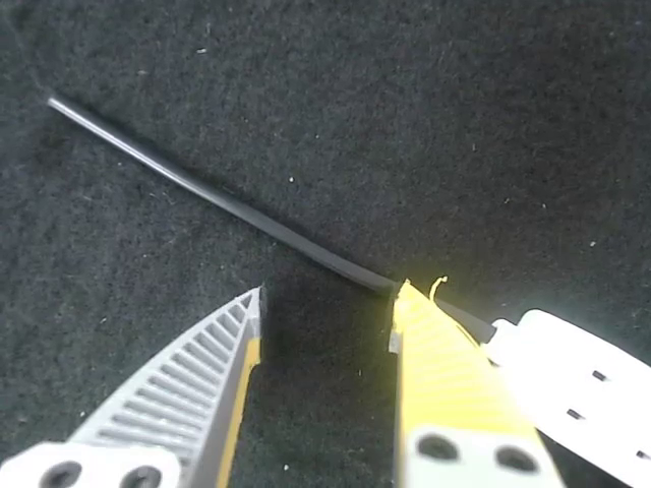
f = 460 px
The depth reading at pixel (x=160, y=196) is 12.5 cm.
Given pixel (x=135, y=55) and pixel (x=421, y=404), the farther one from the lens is pixel (x=135, y=55).
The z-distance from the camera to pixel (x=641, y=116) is 13.3 cm.
